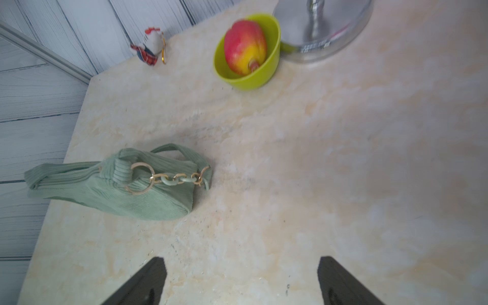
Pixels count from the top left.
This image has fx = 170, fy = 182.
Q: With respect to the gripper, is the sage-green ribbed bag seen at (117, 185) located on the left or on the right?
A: left
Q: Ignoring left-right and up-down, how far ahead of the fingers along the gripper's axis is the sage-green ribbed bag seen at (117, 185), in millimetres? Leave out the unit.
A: 86
